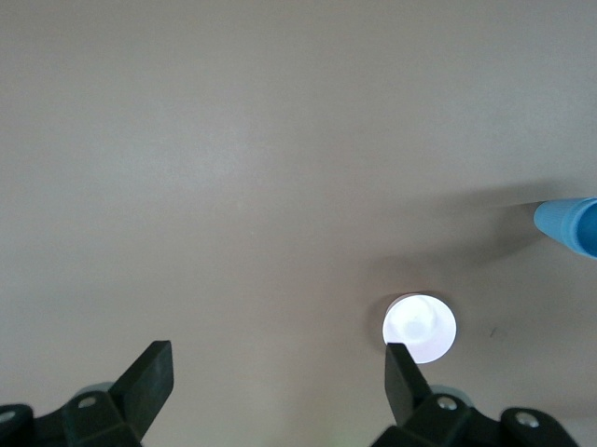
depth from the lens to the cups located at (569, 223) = 49 centimeters
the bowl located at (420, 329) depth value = 63 centimeters
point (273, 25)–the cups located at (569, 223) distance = 53 centimeters
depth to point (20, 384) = 69 centimeters
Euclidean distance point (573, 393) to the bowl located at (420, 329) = 29 centimeters
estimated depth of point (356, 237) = 61 centimeters
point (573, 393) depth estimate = 63 centimeters
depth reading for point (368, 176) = 60 centimeters
